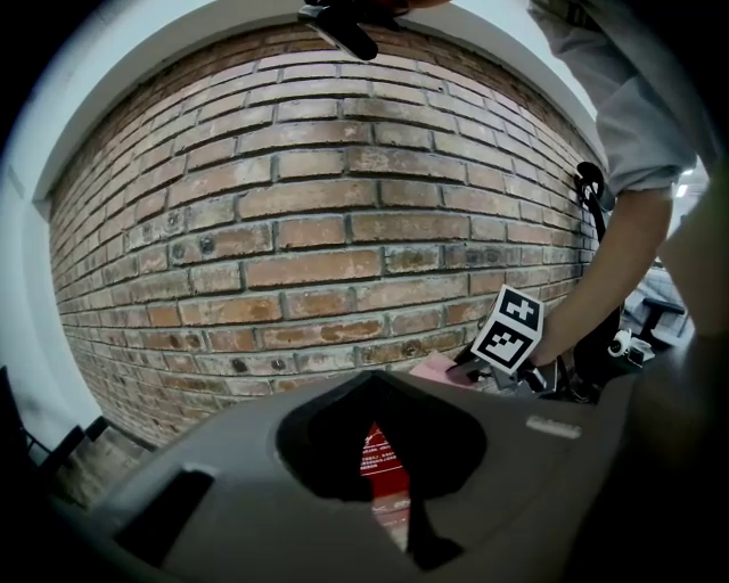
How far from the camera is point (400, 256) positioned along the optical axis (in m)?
0.295

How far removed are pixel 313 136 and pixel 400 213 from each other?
20.5cm

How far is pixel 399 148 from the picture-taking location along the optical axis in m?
0.255

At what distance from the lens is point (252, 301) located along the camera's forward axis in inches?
10.54

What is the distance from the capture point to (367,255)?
0.936 ft

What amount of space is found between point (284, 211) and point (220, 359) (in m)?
0.321

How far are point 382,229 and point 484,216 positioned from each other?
23.1cm

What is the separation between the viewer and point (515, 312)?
163 mm

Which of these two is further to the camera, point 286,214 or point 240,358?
point 240,358

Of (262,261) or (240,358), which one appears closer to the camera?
(262,261)

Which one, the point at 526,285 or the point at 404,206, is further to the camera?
the point at 526,285

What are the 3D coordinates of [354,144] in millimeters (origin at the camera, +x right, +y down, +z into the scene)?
(-21, -251, 243)

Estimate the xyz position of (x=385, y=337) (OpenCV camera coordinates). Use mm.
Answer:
(36, 93, 322)

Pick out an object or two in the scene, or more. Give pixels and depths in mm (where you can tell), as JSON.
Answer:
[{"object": "cloth", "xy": [433, 368], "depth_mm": 297}, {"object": "box", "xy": [382, 462]}]

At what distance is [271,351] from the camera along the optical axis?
11.47 inches

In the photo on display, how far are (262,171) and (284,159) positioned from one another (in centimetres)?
4.1

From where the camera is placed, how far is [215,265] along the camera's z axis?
0.245 meters

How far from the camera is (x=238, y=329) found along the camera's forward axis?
273mm
